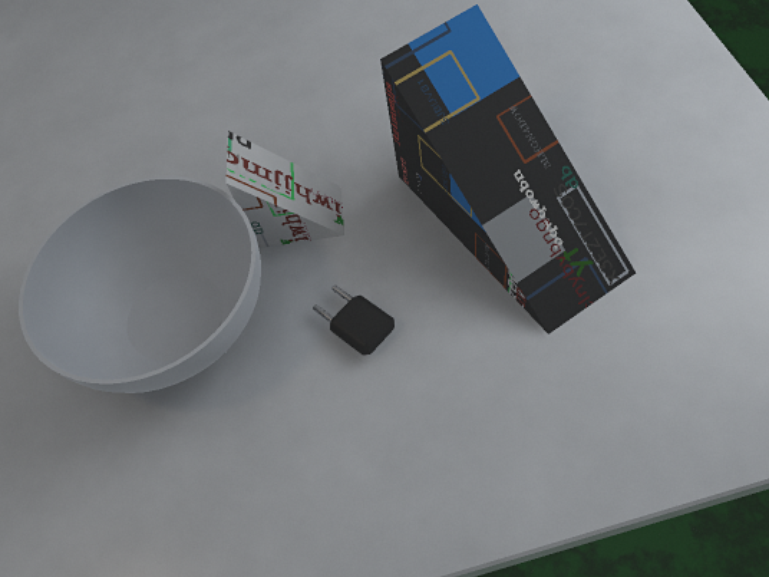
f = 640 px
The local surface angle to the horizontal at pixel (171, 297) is 0°.
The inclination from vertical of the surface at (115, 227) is 25°.
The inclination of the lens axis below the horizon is 58°.
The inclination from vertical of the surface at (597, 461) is 90°.
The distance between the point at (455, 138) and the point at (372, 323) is 13cm.
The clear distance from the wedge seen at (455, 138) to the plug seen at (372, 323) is 7cm.
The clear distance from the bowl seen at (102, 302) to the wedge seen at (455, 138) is 12cm.
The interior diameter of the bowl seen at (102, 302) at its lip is 15cm.
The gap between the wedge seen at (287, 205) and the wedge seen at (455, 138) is 4cm.
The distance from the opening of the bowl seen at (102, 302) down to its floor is 6cm.
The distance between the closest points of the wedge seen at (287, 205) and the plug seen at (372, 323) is 5cm.
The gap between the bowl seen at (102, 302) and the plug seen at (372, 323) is 4cm.
